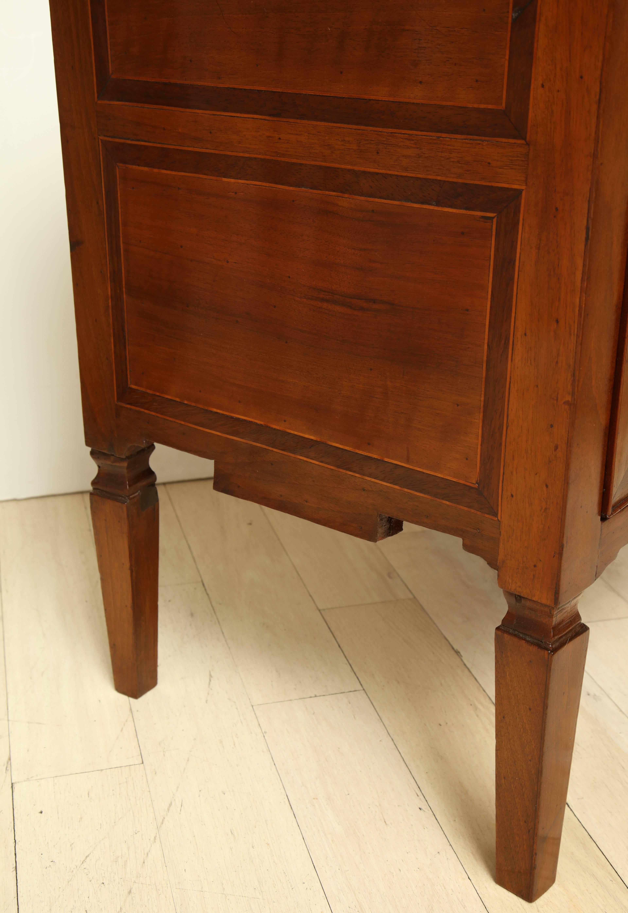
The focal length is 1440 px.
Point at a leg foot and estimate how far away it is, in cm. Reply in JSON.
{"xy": [534, 736], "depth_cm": 109.0}
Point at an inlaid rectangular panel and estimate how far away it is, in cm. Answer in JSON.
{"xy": [311, 312], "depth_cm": 111.0}
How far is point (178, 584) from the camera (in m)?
1.659
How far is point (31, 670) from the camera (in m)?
1.467
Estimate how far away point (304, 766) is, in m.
1.309
